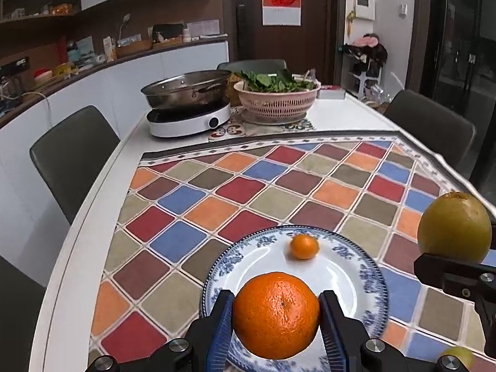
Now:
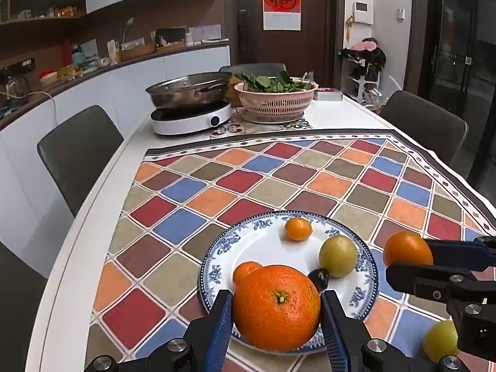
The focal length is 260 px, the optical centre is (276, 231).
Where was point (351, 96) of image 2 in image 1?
[353, 93]
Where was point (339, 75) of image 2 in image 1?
[339, 71]
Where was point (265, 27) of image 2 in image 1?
[265, 22]
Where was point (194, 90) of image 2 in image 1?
[191, 90]
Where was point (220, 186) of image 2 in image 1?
[220, 195]
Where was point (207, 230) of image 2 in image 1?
[207, 246]
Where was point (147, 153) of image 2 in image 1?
[143, 158]
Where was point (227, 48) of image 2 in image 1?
[225, 43]
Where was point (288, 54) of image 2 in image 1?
[288, 49]
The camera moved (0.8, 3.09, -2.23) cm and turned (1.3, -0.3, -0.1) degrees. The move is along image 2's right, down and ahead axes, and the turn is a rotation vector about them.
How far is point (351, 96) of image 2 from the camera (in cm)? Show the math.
Match in image 1: (353, 93)
Lens distortion: too large to triangulate
Depth by eye ≈ 193.1 cm
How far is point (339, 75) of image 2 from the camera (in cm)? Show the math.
Match in image 1: (339, 71)
Lens distortion: too large to triangulate
Depth by eye ≈ 195.0 cm
